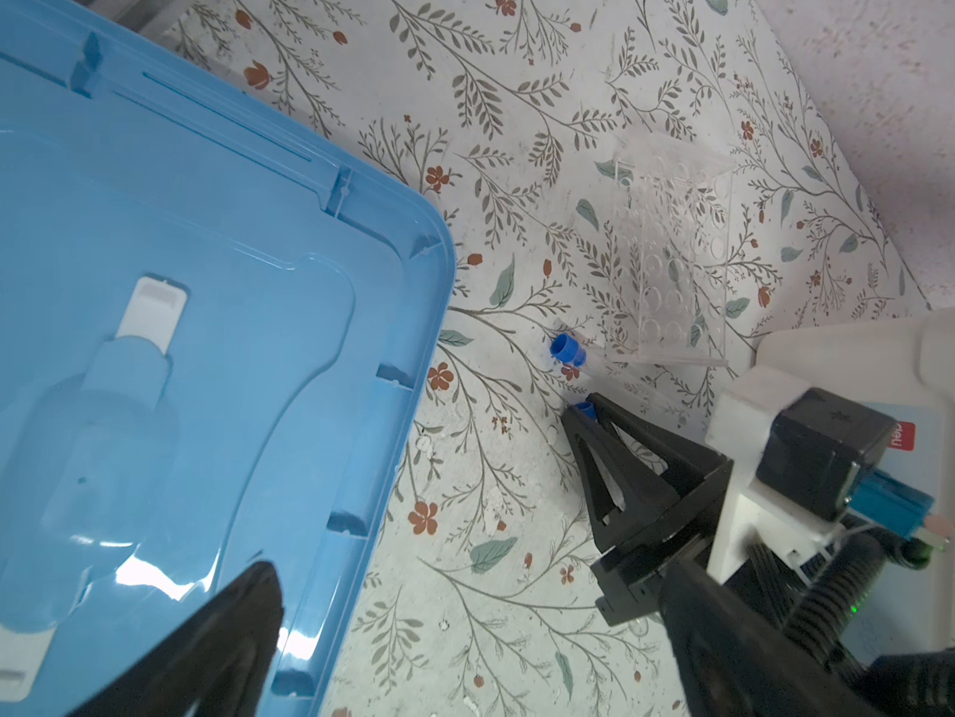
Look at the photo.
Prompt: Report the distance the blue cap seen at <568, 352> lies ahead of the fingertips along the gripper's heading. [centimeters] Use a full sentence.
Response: Along where the gripper points, the separation between its tips and the blue cap seen at <568, 352> is 16.5 cm.

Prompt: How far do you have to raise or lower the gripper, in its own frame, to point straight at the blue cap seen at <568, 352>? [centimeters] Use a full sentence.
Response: The TCP, moving up or down in gripper coordinates to center on the blue cap seen at <568, 352>, needs to go 2.4 cm down.

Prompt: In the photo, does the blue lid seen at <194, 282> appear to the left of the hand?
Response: Yes

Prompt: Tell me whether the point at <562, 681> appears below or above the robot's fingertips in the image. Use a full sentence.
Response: In the image, the point at <562, 681> is below the robot's fingertips.

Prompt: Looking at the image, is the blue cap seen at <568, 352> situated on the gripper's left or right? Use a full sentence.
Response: In the photo, the blue cap seen at <568, 352> is found to the right of the gripper.

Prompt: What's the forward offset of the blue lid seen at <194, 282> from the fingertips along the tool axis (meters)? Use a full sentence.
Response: Depth-wise, along the approach, the blue lid seen at <194, 282> lies in front of the fingers by 0.117 m.

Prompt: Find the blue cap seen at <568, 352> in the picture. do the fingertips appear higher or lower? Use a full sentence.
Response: The fingertips are lower in the picture.

